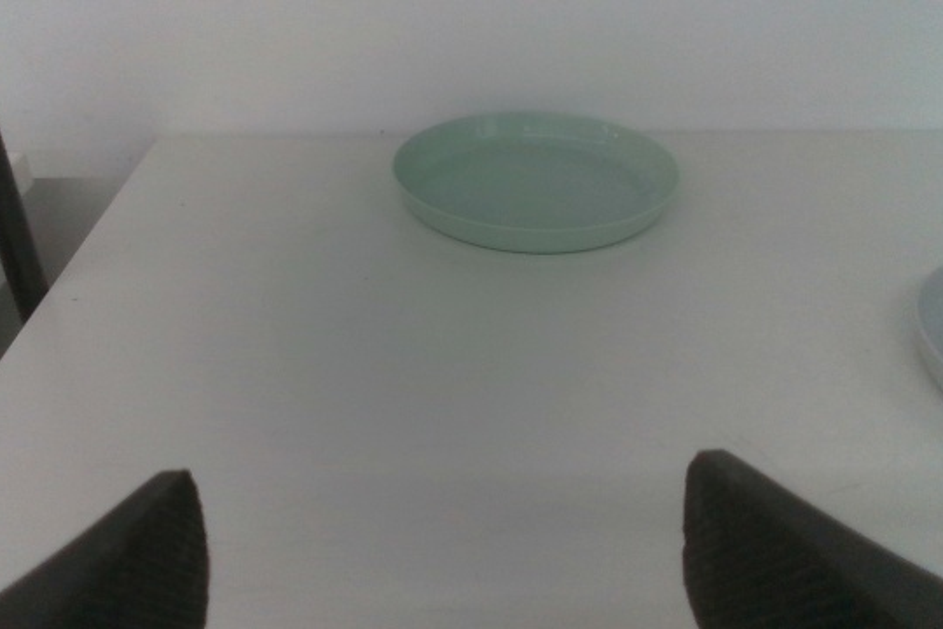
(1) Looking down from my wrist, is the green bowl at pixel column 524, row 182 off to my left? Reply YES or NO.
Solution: NO
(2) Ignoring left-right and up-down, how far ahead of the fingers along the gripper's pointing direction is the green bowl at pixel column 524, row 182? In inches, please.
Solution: roughly 17.3 inches
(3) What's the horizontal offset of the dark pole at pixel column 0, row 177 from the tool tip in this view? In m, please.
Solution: left: 0.219 meters
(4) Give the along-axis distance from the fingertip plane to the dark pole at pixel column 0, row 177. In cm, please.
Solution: roughly 30.5 centimeters
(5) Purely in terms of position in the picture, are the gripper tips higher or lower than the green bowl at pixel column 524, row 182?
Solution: lower
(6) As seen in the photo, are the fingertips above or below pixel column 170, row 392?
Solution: below
